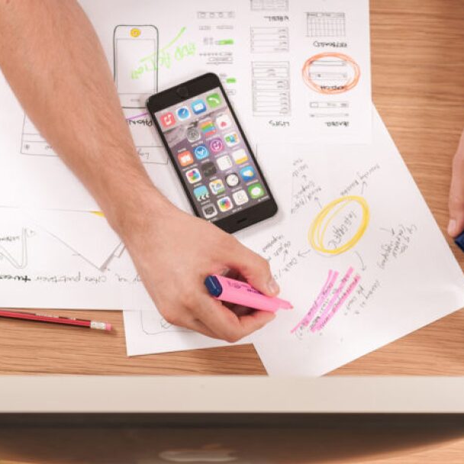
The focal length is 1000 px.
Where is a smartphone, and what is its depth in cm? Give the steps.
Pixel: (211, 153)
Edge pixels: (176, 86), (249, 224)
Apparent span = sqrt((249 - 176)**2 + (224 - 86)**2) = 156 px
True span ~ 14.2 cm
Depth = focal length * true span / apparent span = 1000 * 14.2 / 156 = 91.0 cm
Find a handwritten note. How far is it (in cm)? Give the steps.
Pixel: (353, 259)
Edge pixels: (323, 373), (381, 120)
Apparent span = sqrt((381 - 323)**2 + (373 - 120)**2) = 260 px
True span ~ 23.4 cm
Depth = focal length * true span / apparent span = 1000 * 23.4 / 260 = 90.0 cm
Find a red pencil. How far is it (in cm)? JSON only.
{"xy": [13, 315], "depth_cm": 88.5}
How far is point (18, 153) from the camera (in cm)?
91.9
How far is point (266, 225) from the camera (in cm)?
90.3
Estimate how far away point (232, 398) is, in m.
0.581
